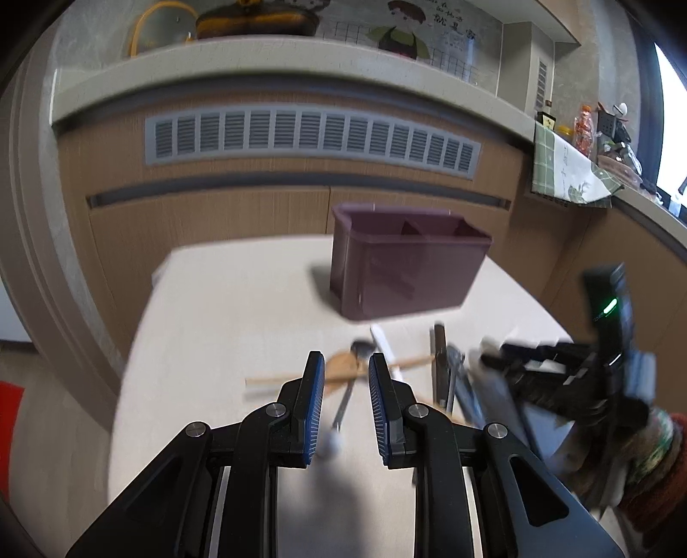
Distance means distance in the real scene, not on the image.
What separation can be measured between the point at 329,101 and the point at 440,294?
31.8 centimetres

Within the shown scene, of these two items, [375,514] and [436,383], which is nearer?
[375,514]

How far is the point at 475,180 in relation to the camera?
466mm

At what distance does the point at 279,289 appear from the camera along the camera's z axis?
327 mm

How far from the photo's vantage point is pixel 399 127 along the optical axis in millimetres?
371

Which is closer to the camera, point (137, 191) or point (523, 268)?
point (137, 191)

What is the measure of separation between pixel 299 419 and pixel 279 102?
0.394 m

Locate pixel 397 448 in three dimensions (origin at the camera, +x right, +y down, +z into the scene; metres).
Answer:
(0.015, 0.046, 0.065)

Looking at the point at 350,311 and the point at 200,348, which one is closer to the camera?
the point at 200,348

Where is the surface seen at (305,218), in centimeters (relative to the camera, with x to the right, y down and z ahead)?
(-6.6, -11.9, 42.6)

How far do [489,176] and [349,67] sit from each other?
1.198 ft

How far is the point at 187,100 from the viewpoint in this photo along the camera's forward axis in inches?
10.04

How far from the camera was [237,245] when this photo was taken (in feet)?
1.314

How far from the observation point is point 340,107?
33.0 centimetres

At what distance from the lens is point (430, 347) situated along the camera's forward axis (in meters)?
0.275

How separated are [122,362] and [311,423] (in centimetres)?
67.0

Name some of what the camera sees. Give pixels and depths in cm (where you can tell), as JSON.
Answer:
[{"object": "knitted sleeve", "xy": [657, 472]}, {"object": "purple utensil holder", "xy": [408, 266], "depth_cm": 26.2}, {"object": "green cloth", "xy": [563, 168]}, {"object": "chopstick", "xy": [266, 380], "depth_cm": 21.8}, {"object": "grey vent grille", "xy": [309, 137], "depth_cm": 34.7}]

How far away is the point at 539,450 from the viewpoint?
0.169m
